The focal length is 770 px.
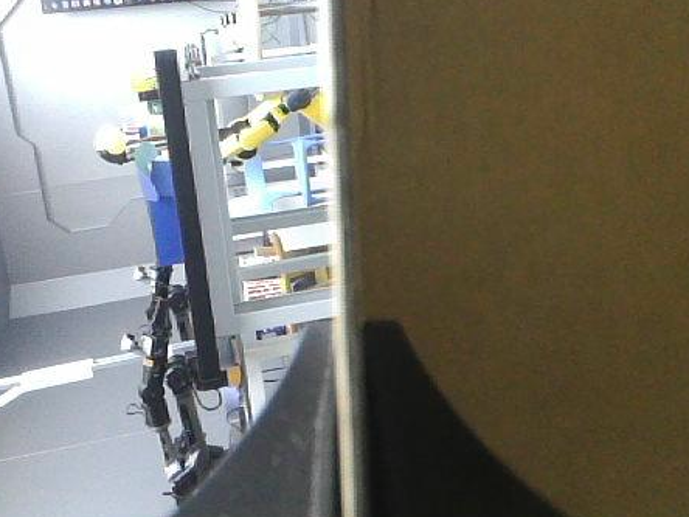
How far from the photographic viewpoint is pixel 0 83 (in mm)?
4518

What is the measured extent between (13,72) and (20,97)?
0.498 ft

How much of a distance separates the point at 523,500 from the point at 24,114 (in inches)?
197.89

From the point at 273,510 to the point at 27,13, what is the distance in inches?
195.76

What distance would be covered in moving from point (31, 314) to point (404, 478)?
17.752ft

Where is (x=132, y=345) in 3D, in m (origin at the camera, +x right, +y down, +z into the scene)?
(-0.584, 0.237, 2.163)

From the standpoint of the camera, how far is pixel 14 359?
4.731 metres

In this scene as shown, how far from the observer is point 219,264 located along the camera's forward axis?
1872mm

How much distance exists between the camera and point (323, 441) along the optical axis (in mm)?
86

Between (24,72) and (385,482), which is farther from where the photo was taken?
(24,72)

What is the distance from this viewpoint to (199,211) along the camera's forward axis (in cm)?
180.4

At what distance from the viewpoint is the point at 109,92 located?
4.703 metres

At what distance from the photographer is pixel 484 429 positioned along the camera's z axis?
0.171m

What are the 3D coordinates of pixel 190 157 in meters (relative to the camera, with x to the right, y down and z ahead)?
(-0.355, -0.232, 1.752)

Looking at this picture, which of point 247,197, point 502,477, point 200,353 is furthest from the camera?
point 247,197

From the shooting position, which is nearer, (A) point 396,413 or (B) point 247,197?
(A) point 396,413

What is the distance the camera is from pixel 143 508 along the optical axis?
3710mm

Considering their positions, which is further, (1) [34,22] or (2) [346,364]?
(1) [34,22]

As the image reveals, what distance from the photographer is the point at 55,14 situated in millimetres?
4484

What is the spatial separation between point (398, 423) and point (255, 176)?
365.6 centimetres

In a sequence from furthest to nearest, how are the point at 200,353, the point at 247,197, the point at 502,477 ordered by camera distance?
the point at 247,197 > the point at 200,353 > the point at 502,477

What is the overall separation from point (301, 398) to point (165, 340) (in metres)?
2.140

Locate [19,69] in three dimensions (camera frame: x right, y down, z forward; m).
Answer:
(-1.941, -1.133, 4.529)
